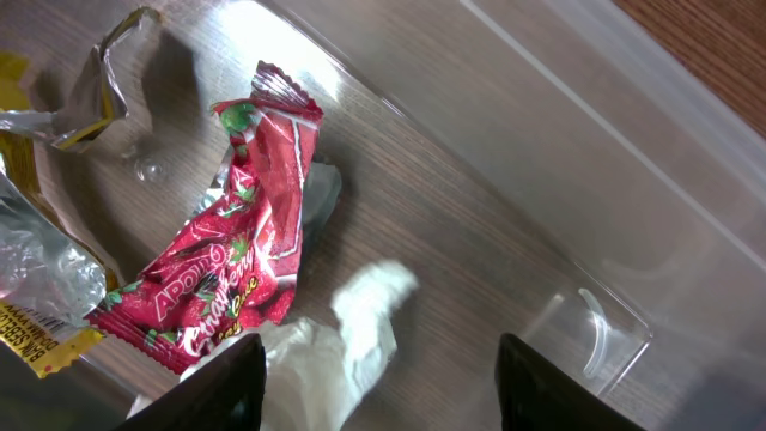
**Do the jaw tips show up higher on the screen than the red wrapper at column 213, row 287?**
no

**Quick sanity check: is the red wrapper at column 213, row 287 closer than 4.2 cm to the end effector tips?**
no

